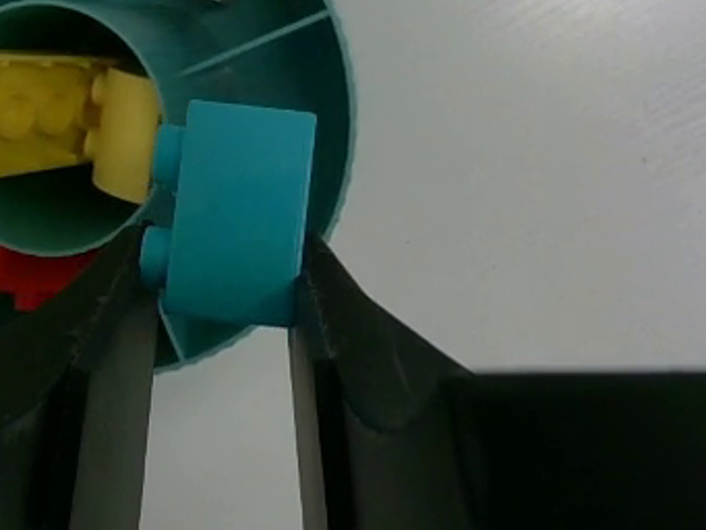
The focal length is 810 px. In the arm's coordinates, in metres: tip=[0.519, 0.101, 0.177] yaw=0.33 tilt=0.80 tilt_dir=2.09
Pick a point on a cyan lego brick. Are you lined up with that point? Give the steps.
Cyan lego brick: pixel (237, 168)
Where the gripper would land if it went straight down: (223, 250)
Error right in the image ~ 0.007 m
Error up in the image ~ 0.017 m
Image right, in the arm's axes = (cos(yaw), sin(yaw)) = (cos(0.33), sin(0.33)) = (0.946, 0.324)
Image up, in the arm's axes = (-sin(yaw), cos(yaw)) = (-0.324, 0.946)
Move = error right * image right + error up * image up = 0.007 * (0.946, 0.324) + 0.017 * (-0.324, 0.946) = (0.001, 0.018) m
New position = tip + move = (0.519, 0.101) + (0.001, 0.018) = (0.520, 0.119) m
Length of the move = sqrt(0.001**2 + 0.018**2) = 0.018 m
Lined up (within 0.02 m)? 0.018 < 0.02, so yes
